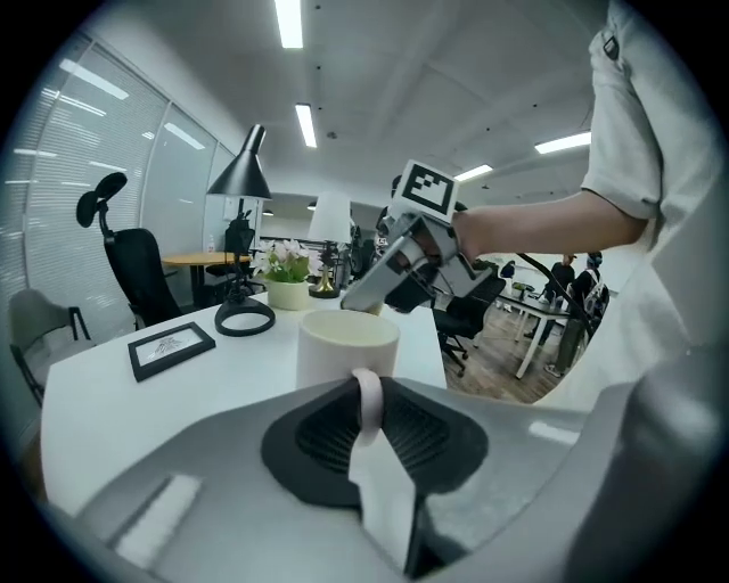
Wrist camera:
<question>Depth ordering question: the handle @ x=367, y=396 in front of pixel x=447, y=274 relative to the camera?</question>
<answer>yes</answer>
